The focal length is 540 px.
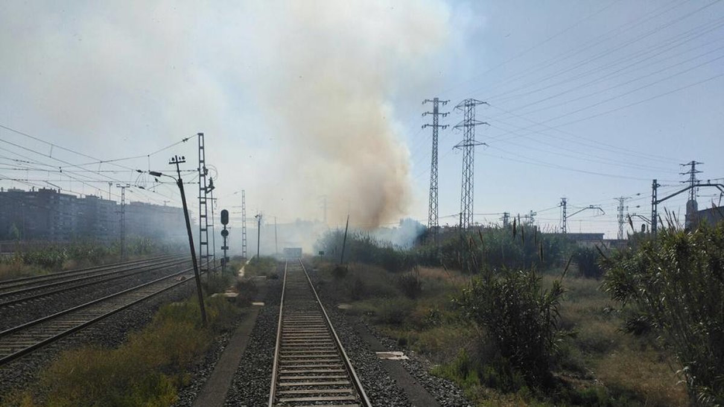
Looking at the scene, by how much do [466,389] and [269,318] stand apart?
10.5m

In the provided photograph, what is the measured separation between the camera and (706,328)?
7211mm

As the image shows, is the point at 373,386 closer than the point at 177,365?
Yes

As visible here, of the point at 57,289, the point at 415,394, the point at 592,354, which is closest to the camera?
the point at 415,394

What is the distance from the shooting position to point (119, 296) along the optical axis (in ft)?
77.8

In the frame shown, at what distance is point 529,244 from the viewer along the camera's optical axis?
125 ft

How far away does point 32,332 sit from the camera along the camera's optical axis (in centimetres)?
1473

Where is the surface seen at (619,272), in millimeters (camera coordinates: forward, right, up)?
(10297, 4914, -1314)

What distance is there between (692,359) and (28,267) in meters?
40.2

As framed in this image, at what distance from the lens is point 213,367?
1120cm

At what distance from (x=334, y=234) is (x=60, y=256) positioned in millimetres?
29805

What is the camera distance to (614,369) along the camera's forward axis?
12.2 meters

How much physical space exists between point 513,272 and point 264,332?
304 inches

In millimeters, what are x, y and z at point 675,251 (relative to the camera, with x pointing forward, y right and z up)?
(7426, 4317, -665)

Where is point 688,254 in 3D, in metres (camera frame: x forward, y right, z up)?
(7.38, 4.47, -0.70)

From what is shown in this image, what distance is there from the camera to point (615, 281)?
11.1 m

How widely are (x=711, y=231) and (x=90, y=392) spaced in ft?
31.7

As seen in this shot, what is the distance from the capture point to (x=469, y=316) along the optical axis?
1182cm

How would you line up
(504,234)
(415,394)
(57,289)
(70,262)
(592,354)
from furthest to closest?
(70,262) → (504,234) → (57,289) → (592,354) → (415,394)

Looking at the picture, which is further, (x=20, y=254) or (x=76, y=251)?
(x=76, y=251)

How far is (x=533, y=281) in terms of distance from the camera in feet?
36.9

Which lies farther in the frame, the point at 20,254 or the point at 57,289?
the point at 20,254

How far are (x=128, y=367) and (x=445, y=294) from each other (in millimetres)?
14615
